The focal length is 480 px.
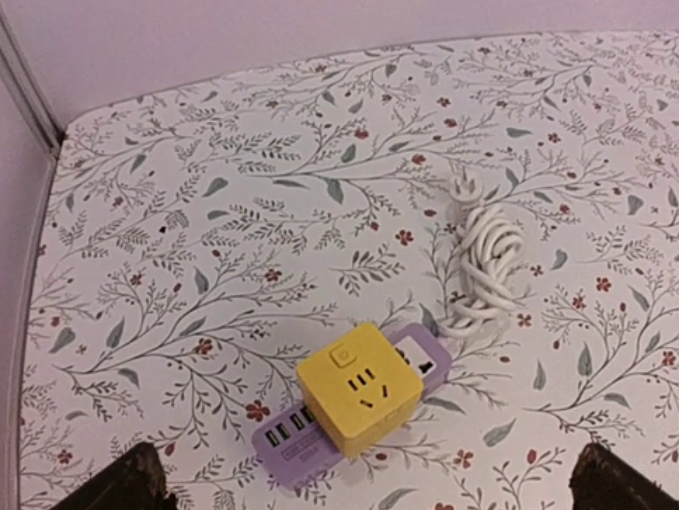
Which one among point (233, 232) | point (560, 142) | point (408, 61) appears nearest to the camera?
point (233, 232)

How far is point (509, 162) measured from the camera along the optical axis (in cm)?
49.5

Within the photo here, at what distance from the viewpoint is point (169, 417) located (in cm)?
36.5

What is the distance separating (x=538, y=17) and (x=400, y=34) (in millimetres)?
225

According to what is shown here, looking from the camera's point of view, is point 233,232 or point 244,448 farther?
point 233,232

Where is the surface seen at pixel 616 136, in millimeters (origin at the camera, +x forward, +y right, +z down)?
(513, 344, -145)

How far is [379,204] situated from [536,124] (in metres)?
0.23

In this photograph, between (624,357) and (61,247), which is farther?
(61,247)

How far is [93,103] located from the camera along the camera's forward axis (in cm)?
59.5

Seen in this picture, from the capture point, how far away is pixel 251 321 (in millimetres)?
411

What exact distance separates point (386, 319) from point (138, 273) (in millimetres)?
245

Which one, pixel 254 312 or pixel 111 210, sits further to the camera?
pixel 111 210

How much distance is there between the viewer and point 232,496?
328mm

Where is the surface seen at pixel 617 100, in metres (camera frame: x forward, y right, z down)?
(0.553, 0.379, -0.209)

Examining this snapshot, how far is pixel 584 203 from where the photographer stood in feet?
1.50

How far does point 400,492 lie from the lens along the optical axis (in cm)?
32.3

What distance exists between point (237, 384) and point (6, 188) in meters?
0.39

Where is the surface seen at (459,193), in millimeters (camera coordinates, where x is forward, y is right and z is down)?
(430, 111, -57)

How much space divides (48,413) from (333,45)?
0.56 m

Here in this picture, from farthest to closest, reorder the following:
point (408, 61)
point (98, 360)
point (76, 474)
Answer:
point (408, 61), point (98, 360), point (76, 474)

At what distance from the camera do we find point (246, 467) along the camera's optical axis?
0.34 m

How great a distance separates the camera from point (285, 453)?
1.041ft

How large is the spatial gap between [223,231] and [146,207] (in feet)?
0.34
